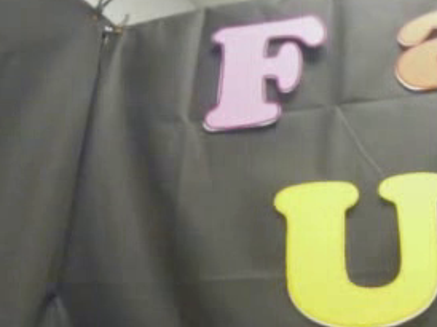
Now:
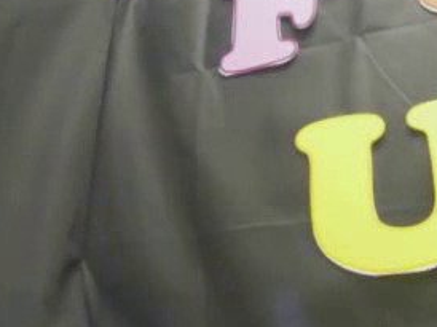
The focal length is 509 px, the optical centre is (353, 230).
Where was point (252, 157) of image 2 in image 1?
[232, 212]
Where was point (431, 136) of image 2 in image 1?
[400, 207]
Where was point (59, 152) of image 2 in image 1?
[43, 188]
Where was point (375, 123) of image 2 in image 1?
[350, 191]
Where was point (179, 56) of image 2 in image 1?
[164, 106]
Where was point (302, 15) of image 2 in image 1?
[286, 79]
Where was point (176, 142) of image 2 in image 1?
[157, 190]
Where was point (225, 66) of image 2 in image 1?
[210, 121]
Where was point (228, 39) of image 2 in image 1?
[215, 95]
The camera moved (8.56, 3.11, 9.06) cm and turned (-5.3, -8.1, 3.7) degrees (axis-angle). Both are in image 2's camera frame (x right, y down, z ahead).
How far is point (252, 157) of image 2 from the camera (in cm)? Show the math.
In image 1: (232, 212)
Lens distortion: too large to triangulate
Estimated depth ~ 97.9 cm
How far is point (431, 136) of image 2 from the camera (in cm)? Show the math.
In image 1: (400, 207)
Lens distortion: too large to triangulate
Estimated depth ~ 88.3 cm
